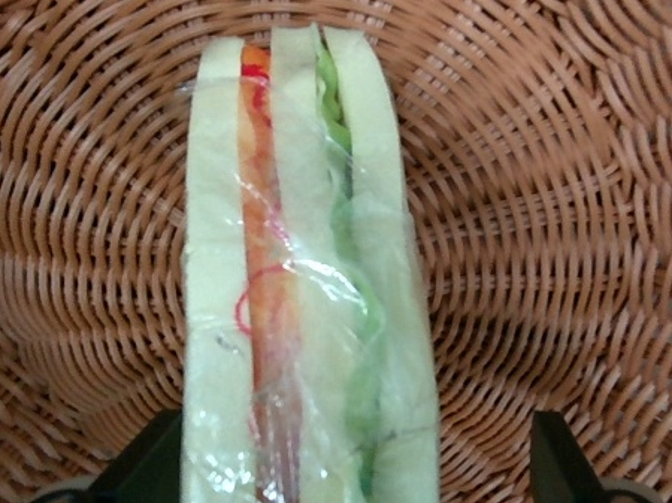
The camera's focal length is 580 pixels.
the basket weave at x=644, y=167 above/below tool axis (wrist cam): Up by 0.07 m
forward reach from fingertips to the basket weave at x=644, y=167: 0.03 m
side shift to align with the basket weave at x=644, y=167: Right by 0.09 m
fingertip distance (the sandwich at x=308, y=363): 0.06 m
